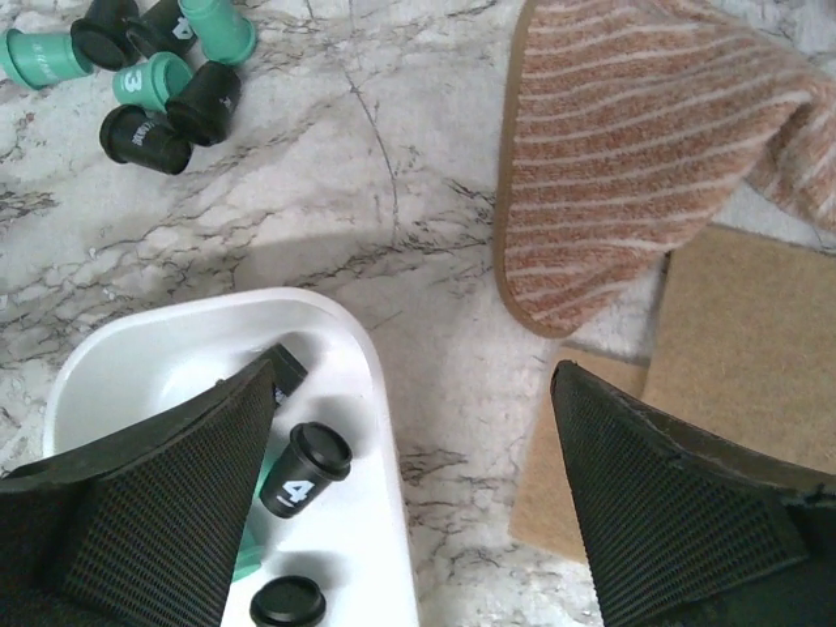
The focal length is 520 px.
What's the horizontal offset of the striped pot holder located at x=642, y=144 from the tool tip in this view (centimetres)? right 11.2 centimetres
